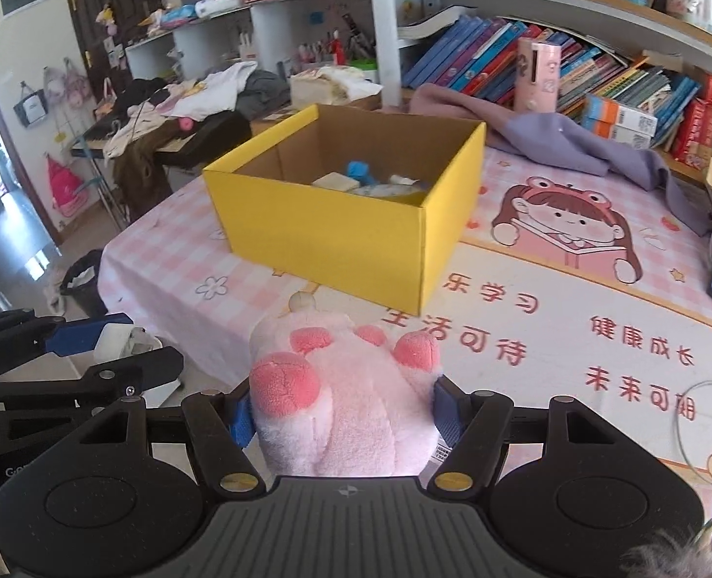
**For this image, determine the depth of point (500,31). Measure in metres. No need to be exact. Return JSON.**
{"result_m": 0.55}

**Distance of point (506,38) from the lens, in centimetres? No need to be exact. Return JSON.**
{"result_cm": 55}

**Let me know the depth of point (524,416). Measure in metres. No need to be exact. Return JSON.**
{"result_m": 0.09}

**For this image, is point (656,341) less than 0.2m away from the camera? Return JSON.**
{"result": false}

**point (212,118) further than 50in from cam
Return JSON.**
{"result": false}

